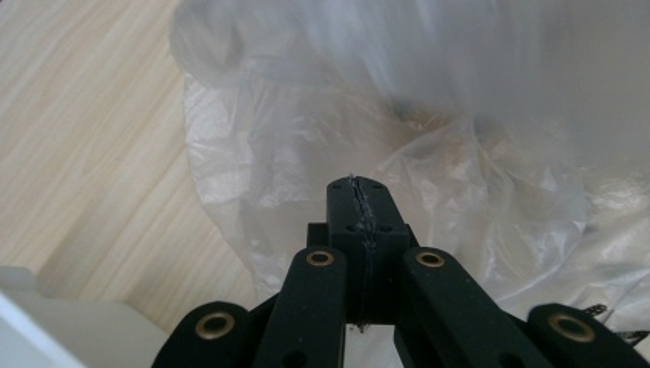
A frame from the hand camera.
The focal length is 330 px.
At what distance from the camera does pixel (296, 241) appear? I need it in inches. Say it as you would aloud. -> Seven inches
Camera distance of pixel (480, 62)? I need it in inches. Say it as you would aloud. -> Eight inches
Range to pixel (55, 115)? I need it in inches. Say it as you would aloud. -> Nine inches
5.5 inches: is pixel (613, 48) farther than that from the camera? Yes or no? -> Yes
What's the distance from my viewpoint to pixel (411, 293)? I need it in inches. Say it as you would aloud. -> Three inches
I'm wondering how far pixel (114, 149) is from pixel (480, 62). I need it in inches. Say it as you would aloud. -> Ten inches
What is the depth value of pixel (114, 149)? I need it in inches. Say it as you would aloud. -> Nine inches
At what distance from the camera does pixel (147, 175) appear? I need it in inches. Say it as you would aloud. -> Eight inches
